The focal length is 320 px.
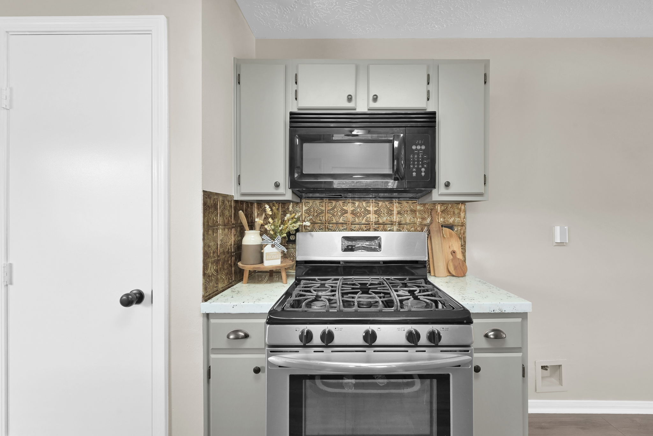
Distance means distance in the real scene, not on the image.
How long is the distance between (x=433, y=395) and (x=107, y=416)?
140cm

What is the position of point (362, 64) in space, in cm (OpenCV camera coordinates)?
(20, -88, 179)

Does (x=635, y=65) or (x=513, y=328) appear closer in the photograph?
(x=513, y=328)

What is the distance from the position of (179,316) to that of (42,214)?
74cm

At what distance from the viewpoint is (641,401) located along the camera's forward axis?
2.15 meters

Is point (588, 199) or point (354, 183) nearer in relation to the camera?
point (354, 183)

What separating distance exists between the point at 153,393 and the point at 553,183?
8.67 feet

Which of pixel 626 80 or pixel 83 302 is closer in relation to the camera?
pixel 83 302

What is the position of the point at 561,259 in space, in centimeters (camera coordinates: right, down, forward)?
(163, 29, 218)

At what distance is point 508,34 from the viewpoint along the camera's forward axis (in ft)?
6.96

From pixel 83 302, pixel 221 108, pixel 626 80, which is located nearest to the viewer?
pixel 83 302

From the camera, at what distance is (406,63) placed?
1.78 meters

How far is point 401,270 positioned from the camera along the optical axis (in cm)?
197

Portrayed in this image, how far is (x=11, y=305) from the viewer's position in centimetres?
138

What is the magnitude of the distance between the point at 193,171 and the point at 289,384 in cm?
101

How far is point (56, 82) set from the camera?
1.37 metres

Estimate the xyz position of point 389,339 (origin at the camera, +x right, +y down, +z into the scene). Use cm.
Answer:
(26, 51, 131)

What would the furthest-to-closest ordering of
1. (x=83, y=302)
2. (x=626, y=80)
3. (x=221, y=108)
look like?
1. (x=626, y=80)
2. (x=221, y=108)
3. (x=83, y=302)

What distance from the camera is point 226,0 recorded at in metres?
1.68

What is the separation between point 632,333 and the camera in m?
2.16

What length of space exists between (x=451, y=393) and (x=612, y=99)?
2.28m

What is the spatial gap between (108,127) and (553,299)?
2.80m

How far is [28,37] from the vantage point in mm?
1374
